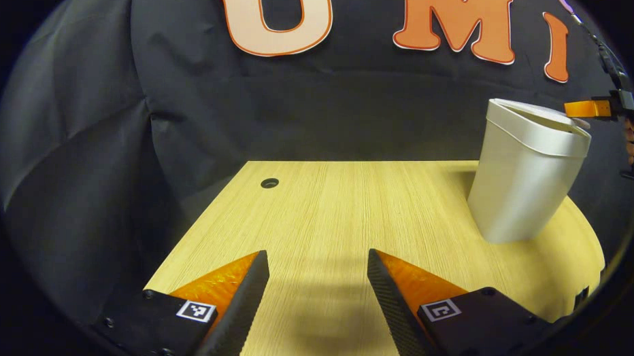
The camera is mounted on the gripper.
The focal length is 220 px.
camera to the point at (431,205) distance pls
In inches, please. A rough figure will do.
17 in
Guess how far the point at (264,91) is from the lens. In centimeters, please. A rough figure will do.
48 cm
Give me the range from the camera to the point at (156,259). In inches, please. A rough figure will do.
19 in
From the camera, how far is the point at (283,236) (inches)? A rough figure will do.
16 in
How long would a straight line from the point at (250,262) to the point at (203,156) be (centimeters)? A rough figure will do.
56 cm
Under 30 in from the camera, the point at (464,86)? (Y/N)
Y
